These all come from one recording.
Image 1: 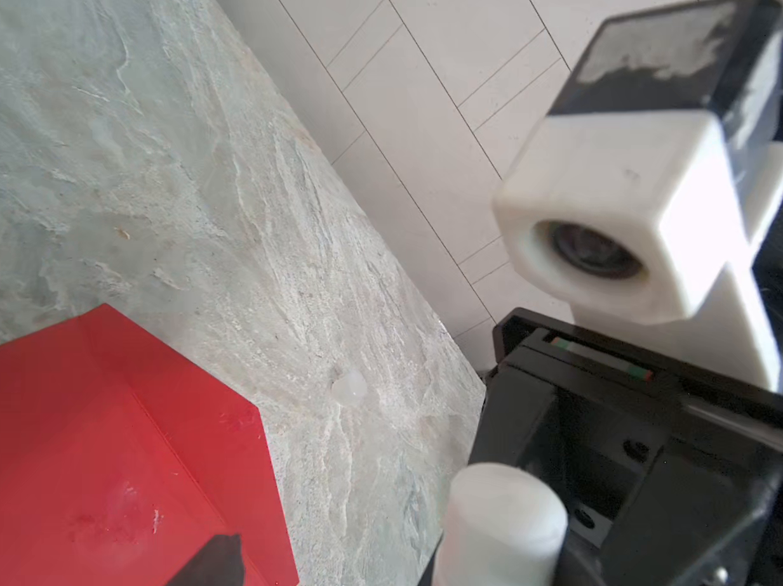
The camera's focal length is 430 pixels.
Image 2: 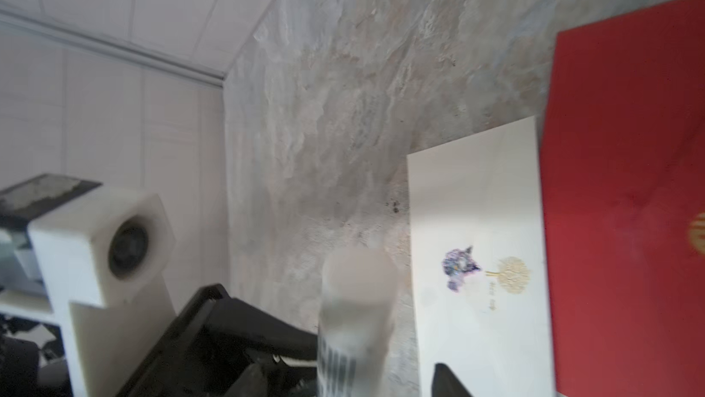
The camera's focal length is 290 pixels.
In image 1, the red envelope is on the left.
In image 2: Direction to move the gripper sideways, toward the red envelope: right.
